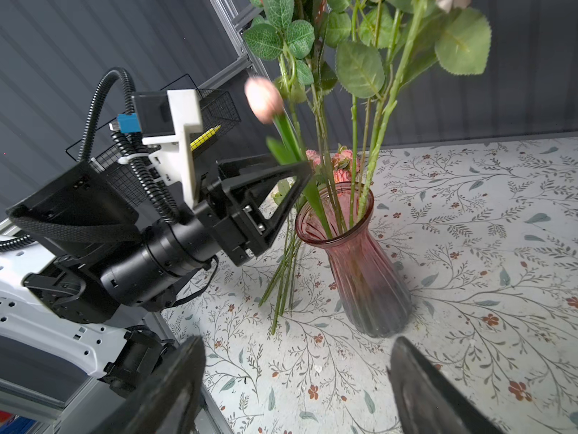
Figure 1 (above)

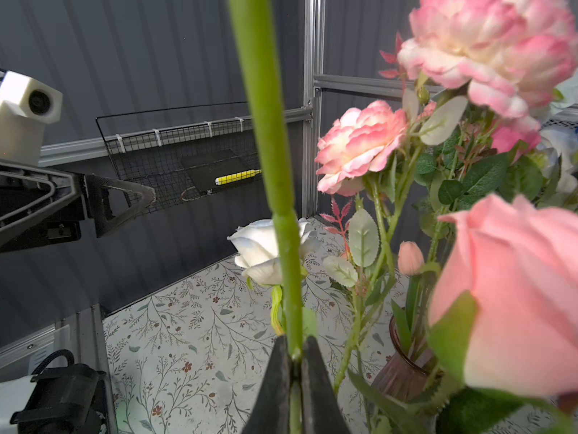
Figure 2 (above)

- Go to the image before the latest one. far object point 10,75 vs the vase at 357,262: Point 10,75.
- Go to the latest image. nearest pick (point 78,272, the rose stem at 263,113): The rose stem at 263,113.
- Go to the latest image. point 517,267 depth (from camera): 6.1 cm.
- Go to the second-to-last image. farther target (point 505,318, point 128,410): Point 505,318.
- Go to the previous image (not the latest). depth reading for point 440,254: 41.1 cm.
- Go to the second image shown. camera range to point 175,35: 53.6 cm.
